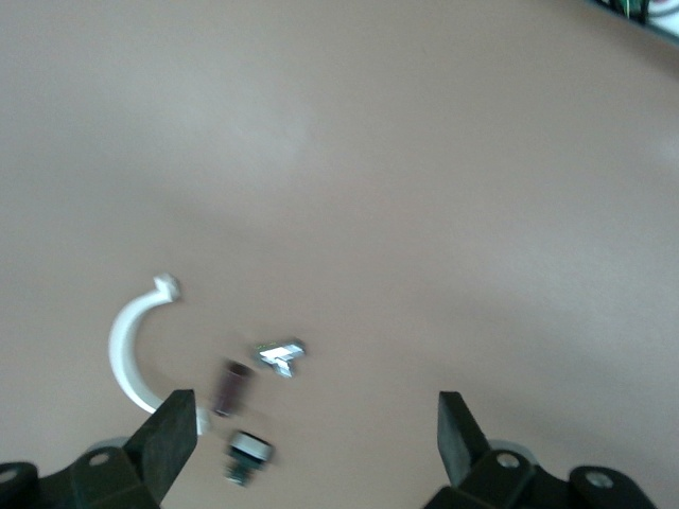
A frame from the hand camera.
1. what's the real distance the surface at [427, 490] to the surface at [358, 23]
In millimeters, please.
564 millimeters.
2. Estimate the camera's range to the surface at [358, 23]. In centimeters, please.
46.2 centimeters.
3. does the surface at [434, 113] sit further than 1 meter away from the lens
No.
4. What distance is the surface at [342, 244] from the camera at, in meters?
0.488 meters.
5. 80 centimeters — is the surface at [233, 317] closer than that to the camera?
Yes.
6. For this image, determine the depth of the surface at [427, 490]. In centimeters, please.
50.9 centimeters.
